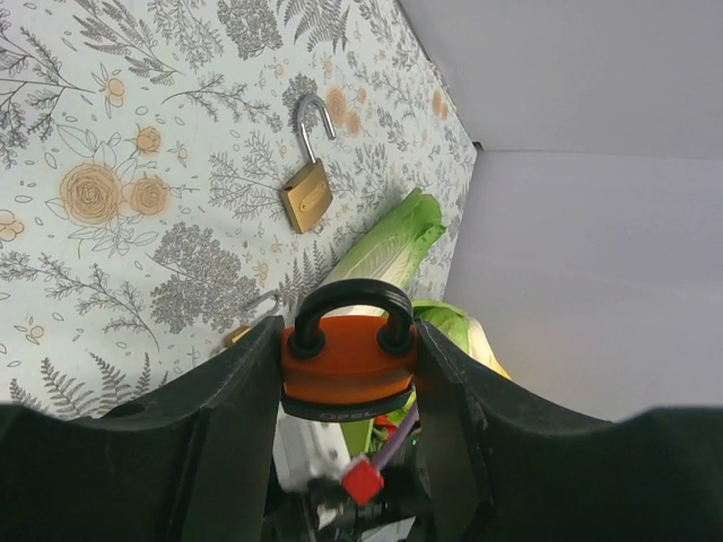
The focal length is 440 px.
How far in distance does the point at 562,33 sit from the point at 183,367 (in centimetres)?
61.5

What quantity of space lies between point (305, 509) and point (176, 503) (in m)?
0.248

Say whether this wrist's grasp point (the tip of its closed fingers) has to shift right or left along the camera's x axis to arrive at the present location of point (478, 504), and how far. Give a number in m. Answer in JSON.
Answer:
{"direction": "right", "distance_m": 0.022}

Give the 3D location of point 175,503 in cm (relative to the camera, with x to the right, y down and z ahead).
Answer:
(-2.5, 3.2, 6.2)

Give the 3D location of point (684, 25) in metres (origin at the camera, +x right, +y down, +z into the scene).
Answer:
(0.394, -0.297, 0.521)

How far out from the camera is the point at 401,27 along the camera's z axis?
22.93 inches

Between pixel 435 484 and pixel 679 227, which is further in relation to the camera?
pixel 679 227

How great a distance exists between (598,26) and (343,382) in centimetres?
63.0

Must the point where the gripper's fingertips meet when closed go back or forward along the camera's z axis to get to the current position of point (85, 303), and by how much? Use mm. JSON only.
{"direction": "forward", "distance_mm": 144}

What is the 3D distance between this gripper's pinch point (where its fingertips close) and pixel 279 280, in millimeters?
320

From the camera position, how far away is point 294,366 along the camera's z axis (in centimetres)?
12.8

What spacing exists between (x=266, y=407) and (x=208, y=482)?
4.5cm

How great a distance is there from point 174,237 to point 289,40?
0.716 ft

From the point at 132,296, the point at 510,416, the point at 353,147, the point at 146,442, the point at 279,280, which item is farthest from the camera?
the point at 353,147

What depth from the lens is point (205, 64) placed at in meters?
0.340

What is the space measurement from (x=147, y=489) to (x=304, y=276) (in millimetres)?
442

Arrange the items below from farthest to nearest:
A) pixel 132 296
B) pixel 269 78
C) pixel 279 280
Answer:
pixel 279 280
pixel 269 78
pixel 132 296

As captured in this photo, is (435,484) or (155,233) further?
(155,233)

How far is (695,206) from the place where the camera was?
77.2cm

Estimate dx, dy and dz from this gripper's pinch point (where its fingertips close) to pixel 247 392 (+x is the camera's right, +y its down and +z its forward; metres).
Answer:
(-0.021, 0.007, -0.055)

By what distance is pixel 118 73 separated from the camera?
0.936 ft

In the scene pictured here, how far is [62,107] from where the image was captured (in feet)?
0.859

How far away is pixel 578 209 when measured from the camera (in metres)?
0.859

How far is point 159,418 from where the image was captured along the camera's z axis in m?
0.068

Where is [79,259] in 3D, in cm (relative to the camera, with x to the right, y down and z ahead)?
(-17.7, -1.0, 28.5)

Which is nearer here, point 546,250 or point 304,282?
point 304,282

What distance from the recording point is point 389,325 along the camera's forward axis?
127mm
